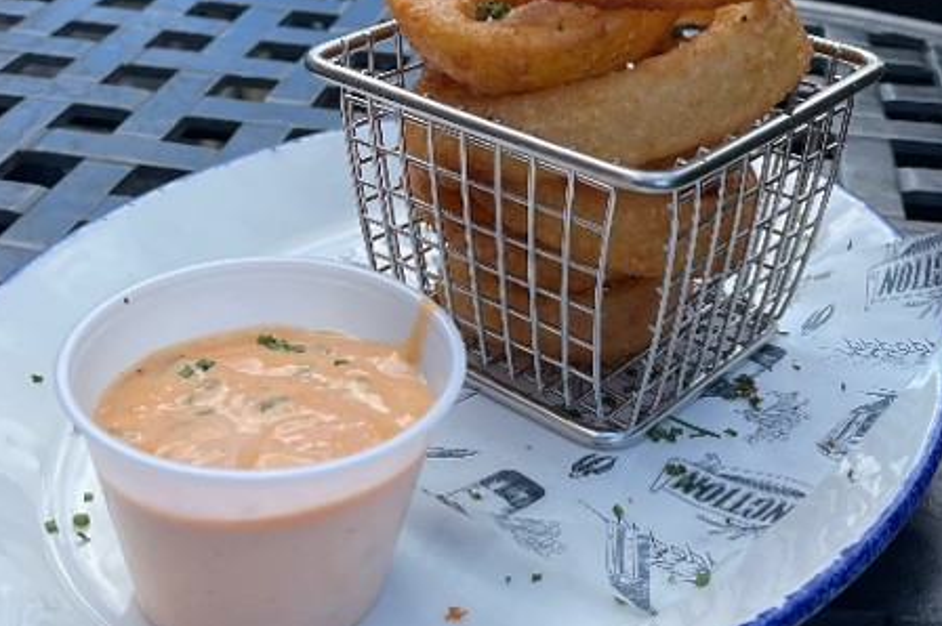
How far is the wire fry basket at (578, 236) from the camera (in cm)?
42.6
